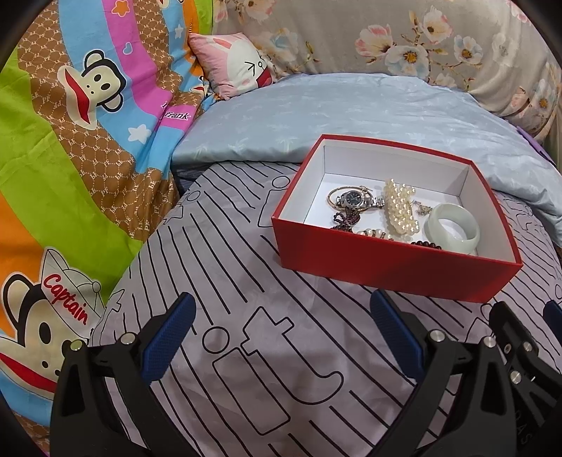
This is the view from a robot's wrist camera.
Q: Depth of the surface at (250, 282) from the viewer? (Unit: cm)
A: Roughly 20 cm.
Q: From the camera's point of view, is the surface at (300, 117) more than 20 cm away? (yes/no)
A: yes
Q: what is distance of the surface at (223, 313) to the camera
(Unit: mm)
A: Approximately 182 mm.
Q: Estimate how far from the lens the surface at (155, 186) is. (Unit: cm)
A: About 35 cm.
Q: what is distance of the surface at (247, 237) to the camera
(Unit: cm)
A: Maybe 25 cm.
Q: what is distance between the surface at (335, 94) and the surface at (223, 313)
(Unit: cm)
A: approx 69 cm
